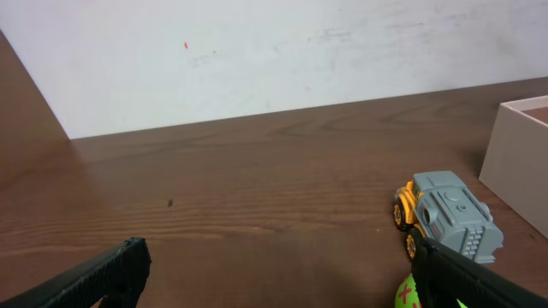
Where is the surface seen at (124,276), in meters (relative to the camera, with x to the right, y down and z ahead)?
(-0.046, 0.037, 0.083)

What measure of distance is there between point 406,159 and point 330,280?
0.739 ft

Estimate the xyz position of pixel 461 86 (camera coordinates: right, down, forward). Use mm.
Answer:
(383, -140, 569)

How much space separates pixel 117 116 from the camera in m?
0.617

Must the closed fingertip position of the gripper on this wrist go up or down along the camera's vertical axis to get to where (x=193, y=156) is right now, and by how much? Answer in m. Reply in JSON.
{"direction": "up", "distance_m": 0.029}

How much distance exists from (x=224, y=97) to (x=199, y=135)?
0.098 m

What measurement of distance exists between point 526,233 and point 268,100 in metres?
0.457

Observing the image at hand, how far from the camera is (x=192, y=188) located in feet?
1.371

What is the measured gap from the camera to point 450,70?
55.2 centimetres

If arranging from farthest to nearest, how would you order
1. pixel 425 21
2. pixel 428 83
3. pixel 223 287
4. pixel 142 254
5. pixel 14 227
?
1. pixel 428 83
2. pixel 425 21
3. pixel 14 227
4. pixel 223 287
5. pixel 142 254

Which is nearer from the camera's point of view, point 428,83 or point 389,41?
point 389,41

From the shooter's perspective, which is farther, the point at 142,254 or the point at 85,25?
the point at 85,25

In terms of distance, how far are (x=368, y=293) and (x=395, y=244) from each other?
64 mm

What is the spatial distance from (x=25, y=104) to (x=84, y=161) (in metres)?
0.172

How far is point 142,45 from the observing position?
53.4 cm

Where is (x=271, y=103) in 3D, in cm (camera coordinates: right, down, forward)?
(-1.2, -10.9, 59.6)

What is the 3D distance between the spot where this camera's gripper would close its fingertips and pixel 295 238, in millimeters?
223

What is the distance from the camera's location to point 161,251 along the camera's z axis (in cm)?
32.3

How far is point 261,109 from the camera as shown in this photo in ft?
1.983

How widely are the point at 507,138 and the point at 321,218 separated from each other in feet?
0.703

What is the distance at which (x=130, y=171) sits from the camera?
48.8cm

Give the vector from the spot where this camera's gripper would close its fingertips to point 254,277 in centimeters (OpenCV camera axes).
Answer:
(-2.1, 8.8, 18.0)

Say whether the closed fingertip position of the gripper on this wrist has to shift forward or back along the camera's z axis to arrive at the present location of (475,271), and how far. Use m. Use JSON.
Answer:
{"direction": "back", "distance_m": 0.025}

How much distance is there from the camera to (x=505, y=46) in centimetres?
52.6

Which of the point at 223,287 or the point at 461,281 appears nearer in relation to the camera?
the point at 461,281

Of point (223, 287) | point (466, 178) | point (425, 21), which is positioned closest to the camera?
point (223, 287)

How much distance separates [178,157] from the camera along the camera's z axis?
50.4cm
